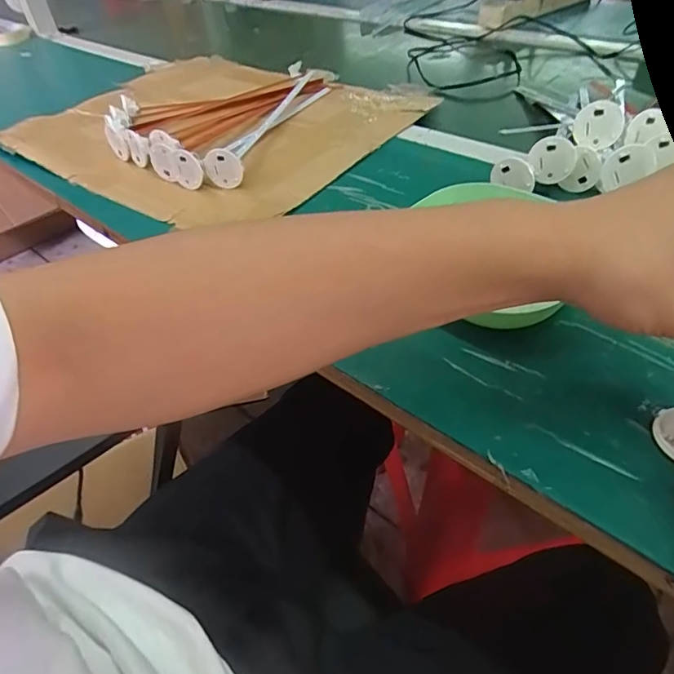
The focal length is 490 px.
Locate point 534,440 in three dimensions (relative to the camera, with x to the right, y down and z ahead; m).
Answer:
(0.109, 0.057, 0.268)

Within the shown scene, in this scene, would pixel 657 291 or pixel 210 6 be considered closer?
pixel 657 291

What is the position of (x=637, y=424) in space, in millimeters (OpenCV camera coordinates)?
(166, 48, 267)

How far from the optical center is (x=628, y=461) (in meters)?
0.25

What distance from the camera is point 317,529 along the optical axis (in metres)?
0.52

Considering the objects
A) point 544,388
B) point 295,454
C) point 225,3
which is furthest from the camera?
point 225,3

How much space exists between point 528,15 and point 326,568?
1.01m

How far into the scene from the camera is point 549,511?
0.25 m

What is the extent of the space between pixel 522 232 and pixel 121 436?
43.2 centimetres

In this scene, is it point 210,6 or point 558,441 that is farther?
point 210,6

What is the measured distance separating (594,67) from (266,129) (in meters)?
0.53

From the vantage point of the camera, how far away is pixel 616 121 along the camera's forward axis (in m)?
0.42

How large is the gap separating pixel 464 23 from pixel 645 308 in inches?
40.38

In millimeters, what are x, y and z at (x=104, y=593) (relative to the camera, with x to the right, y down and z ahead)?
(-155, 172, 325)

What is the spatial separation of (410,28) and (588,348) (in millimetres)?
914

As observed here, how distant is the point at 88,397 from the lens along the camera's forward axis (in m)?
0.20

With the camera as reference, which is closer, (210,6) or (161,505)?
(161,505)

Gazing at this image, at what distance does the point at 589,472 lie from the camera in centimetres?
24.9

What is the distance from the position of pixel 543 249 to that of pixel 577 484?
0.13m

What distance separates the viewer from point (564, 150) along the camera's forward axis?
1.401 ft

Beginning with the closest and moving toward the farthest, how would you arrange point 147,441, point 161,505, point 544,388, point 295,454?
point 544,388 → point 161,505 → point 295,454 → point 147,441

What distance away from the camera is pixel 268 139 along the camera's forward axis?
565mm

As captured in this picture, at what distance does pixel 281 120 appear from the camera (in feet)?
1.97
